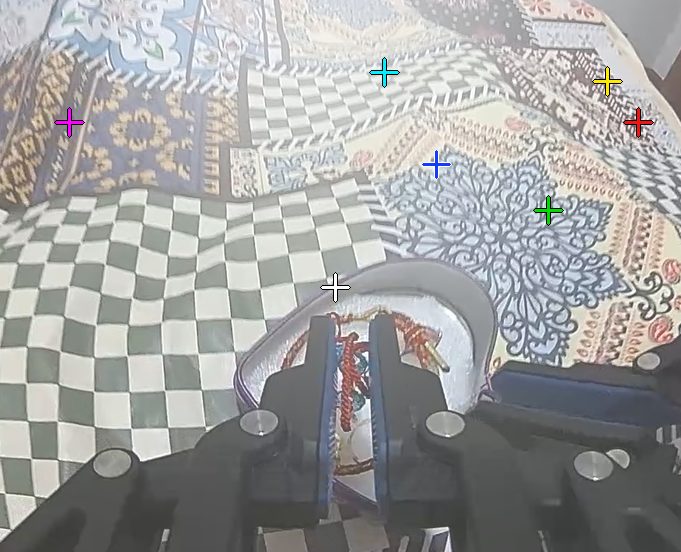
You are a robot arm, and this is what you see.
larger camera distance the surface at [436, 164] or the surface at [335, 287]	The surface at [436, 164]
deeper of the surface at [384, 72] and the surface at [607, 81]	The surface at [607, 81]
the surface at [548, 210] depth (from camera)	24.6 cm
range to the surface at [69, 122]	26.2 cm
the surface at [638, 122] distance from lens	44.0 cm
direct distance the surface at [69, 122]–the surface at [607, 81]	55.6 cm
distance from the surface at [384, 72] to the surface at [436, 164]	15.6 cm
